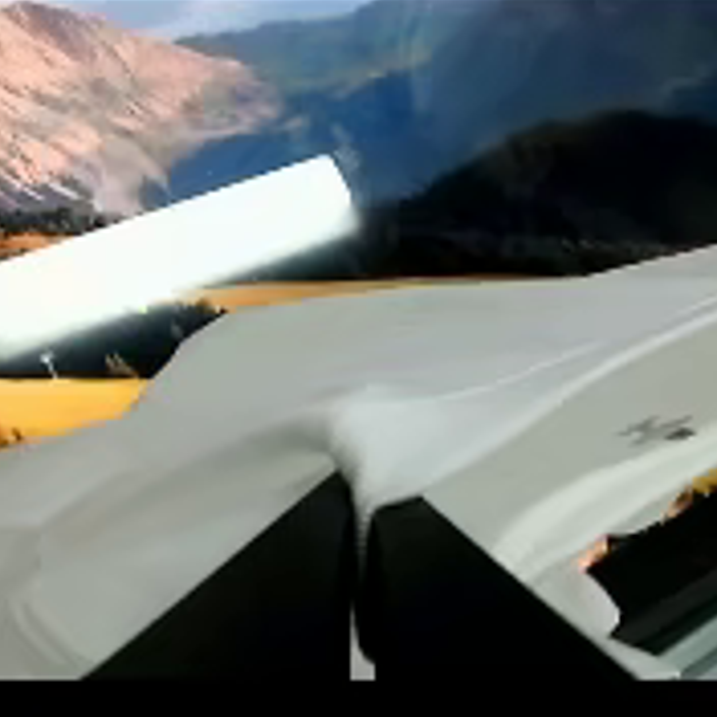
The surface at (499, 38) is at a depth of 69.6 cm.
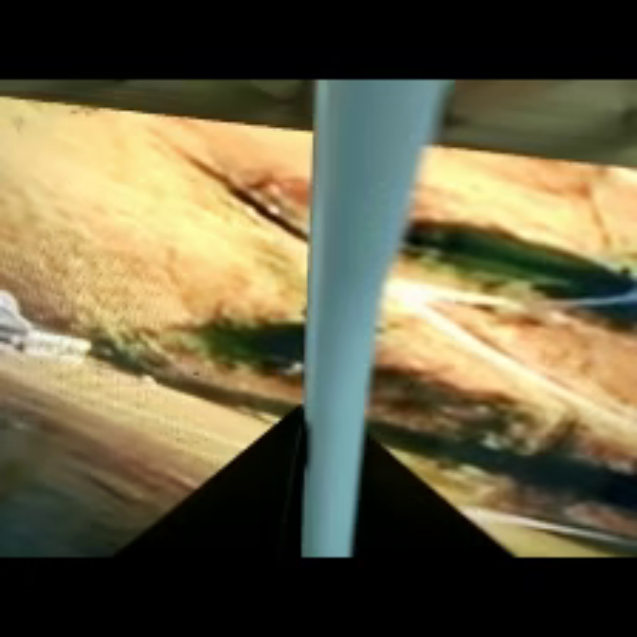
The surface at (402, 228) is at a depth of 16.5 cm.
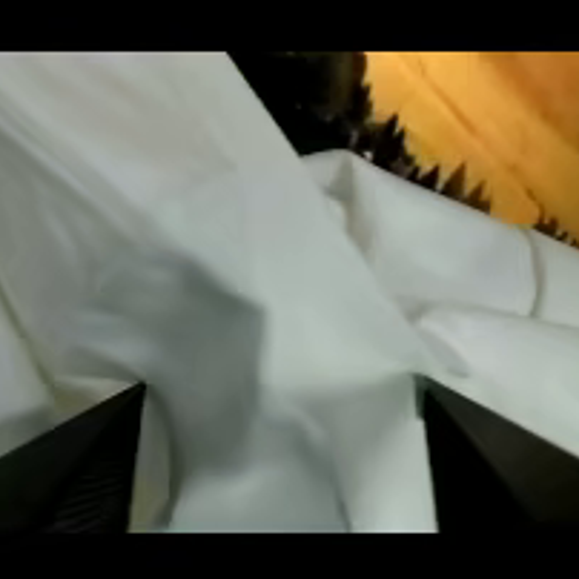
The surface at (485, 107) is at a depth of 19.5 cm.
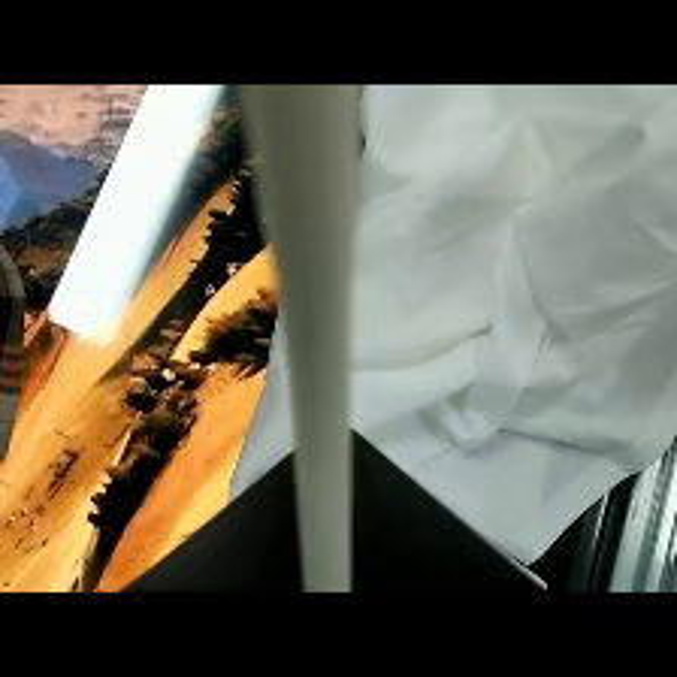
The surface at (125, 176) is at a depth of 50.7 cm.
